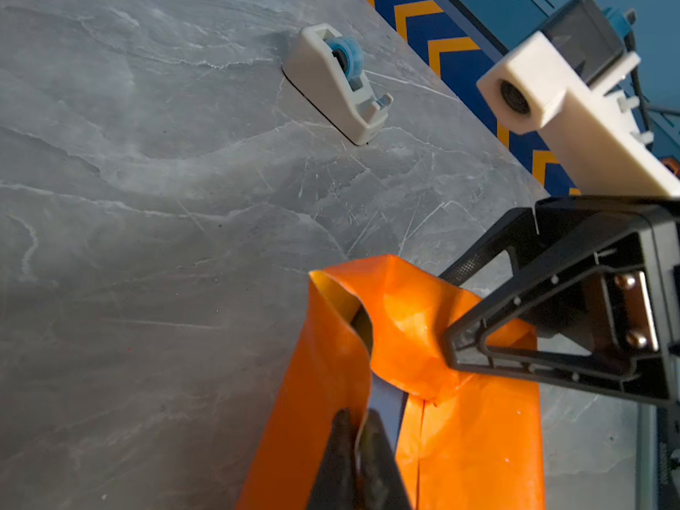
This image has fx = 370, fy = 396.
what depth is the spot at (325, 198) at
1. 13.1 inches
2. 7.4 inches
1

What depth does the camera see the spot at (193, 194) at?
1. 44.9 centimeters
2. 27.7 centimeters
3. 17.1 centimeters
2

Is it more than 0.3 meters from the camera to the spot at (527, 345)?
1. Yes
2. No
2

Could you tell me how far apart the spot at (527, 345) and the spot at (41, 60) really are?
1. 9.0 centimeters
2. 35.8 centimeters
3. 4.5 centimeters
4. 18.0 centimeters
2

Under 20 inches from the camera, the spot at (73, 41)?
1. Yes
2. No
1

